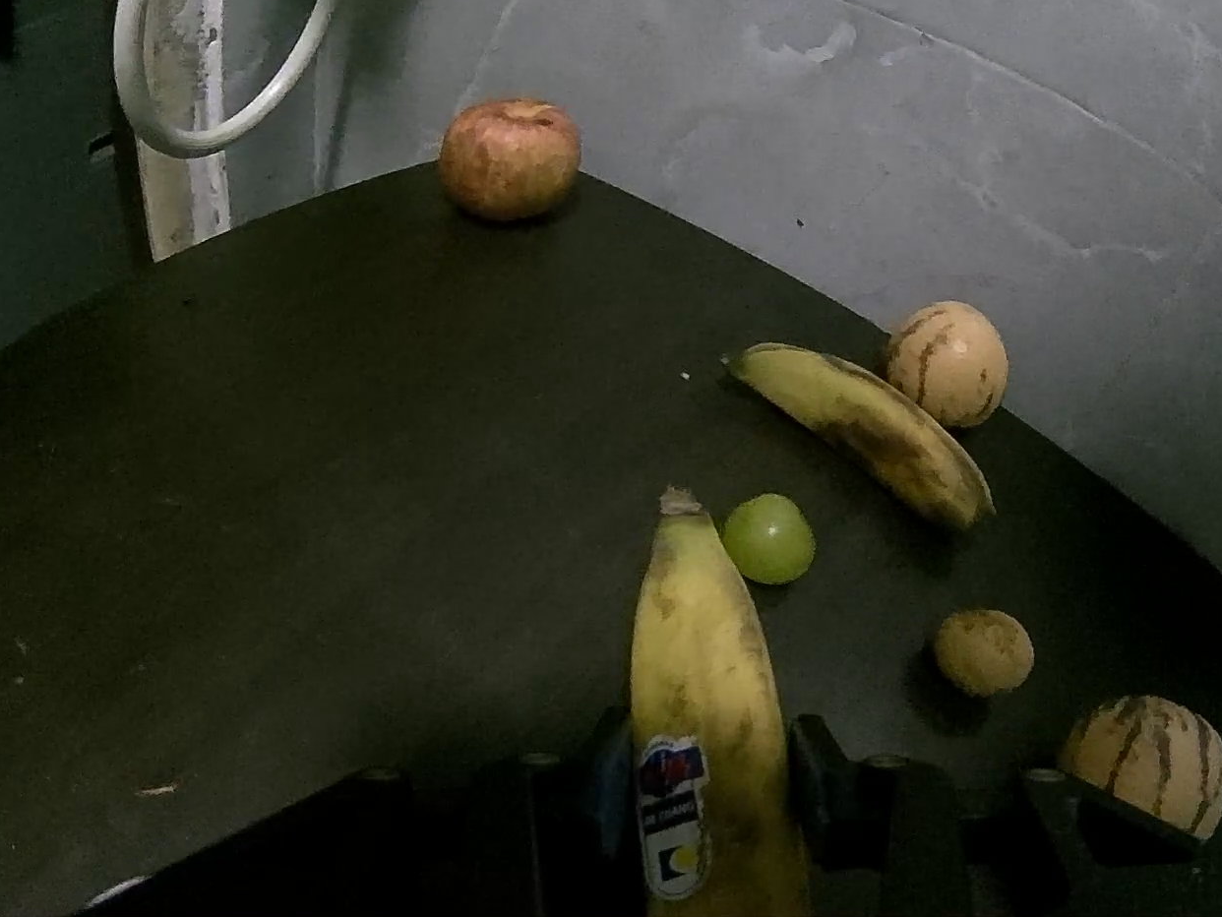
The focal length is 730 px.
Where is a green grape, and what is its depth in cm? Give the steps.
Pixel: (767, 535)
Edges: (748, 500), (789, 581)
Size in pixels = √((789 − 748)² + (581 − 500)²) = 91 px
Real size ≈ 2.6 cm
Depth = focal length × real size ÷ size in pixels = 730 × 2.6 ÷ 91 = 20.9 cm
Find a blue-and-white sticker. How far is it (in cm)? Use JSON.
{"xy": [675, 846], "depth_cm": 12.4}
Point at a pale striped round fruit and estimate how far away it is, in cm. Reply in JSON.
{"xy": [948, 353], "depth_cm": 26.5}
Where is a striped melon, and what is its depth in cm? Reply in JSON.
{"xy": [1145, 749], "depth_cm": 15.6}
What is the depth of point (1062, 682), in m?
0.23
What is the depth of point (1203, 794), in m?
0.15
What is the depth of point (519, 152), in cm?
27.8
